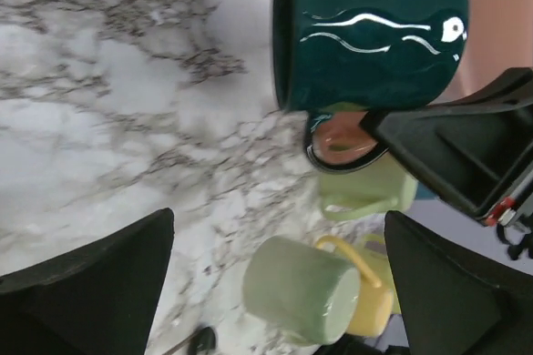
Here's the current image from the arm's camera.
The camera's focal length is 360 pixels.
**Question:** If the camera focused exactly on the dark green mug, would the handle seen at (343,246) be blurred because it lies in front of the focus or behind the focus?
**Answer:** Behind the focus.

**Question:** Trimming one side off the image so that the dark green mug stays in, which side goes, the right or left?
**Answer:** Left.

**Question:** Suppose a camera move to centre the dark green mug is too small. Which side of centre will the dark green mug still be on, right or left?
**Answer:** Right.

